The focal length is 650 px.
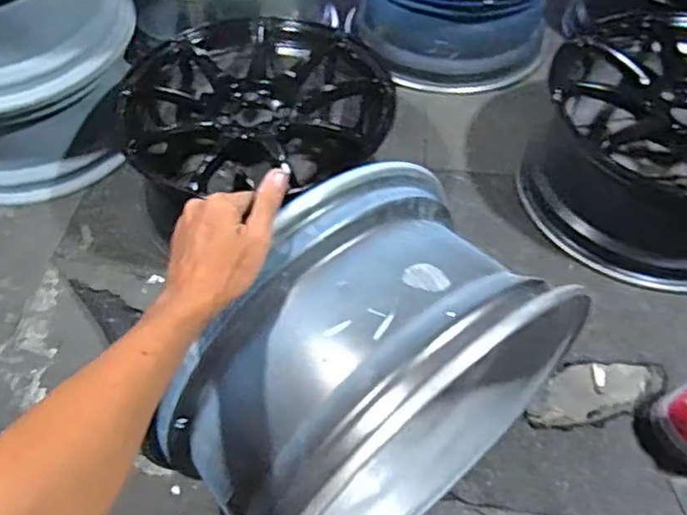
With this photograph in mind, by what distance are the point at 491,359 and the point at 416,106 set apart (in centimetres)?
60.6

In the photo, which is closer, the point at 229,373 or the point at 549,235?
the point at 229,373

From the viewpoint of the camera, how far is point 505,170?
4.079 feet

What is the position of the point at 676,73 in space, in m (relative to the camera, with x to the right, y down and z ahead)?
(0.496, -0.277, 1.060)

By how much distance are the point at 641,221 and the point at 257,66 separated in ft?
2.169

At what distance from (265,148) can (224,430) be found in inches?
19.77

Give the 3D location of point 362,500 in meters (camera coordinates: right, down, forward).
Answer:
(0.022, 0.296, 0.797)

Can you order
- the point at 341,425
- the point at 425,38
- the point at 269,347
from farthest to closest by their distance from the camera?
the point at 425,38 > the point at 269,347 > the point at 341,425

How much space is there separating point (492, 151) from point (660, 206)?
0.299 m

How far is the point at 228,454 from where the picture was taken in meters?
0.559

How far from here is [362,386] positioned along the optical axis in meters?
0.498

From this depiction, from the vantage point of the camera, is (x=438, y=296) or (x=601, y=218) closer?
(x=438, y=296)

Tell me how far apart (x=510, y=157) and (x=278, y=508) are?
90.5cm

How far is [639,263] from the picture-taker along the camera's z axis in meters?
1.107

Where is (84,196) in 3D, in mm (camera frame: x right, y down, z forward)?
(-457, -108, 1112)

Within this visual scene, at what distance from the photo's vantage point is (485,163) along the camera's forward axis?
1246 mm

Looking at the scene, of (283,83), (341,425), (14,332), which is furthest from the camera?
(283,83)

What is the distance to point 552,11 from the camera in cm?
144.9

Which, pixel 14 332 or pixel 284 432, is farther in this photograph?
pixel 14 332

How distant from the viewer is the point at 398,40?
4.447 ft

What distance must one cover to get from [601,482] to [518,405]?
0.553 feet

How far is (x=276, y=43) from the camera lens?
1106 millimetres

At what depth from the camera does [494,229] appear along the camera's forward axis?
3.685 ft
